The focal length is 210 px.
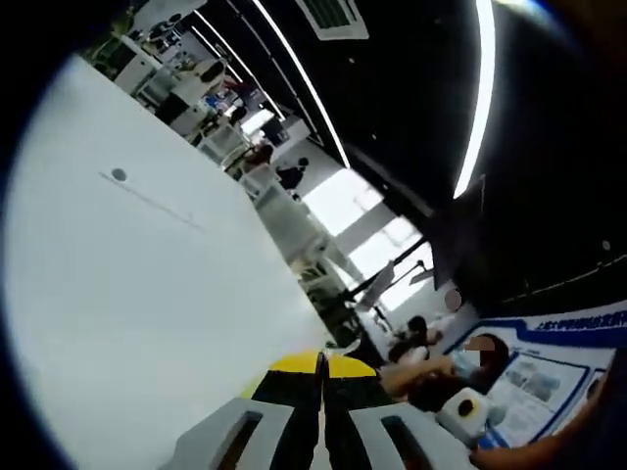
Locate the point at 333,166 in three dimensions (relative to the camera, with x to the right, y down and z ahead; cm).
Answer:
(26.6, -247.9, 541.8)

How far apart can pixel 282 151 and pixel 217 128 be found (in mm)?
4150

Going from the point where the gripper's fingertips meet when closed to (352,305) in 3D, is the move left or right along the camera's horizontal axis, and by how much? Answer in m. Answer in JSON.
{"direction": "right", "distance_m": 0.111}

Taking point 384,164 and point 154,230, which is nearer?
point 154,230

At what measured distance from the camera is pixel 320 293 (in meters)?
2.295

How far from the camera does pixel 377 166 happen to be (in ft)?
13.449

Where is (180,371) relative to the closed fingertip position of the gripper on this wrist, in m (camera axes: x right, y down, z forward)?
(-0.163, 0.083, 0.045)

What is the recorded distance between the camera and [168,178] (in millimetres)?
399

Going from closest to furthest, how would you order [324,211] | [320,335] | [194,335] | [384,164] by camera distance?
[194,335], [320,335], [384,164], [324,211]

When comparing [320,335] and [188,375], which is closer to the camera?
[188,375]

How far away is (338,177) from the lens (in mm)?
5385

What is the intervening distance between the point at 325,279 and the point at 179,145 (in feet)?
6.085

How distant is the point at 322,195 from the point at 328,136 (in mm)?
1802

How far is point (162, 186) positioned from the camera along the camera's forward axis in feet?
1.162

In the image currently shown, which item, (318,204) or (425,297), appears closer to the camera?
(425,297)

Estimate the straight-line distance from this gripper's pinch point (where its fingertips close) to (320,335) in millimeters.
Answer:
543

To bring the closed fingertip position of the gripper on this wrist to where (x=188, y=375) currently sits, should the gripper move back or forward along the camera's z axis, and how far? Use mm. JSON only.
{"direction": "forward", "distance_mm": 51}

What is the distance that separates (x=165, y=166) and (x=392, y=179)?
4.239 metres

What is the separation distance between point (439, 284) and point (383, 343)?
48.0cm

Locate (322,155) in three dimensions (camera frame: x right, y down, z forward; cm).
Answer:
(-3.6, -294.9, 558.2)

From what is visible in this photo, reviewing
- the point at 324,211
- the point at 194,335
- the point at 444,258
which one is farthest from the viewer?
the point at 324,211

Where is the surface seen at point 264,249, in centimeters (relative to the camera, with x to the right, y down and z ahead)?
(-21.6, -2.4, 72.8)

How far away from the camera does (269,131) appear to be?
2.940 m

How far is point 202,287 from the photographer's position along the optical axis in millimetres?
311

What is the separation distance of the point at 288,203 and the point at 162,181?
731mm

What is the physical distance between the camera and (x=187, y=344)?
8.19 inches

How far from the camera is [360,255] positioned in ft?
15.688
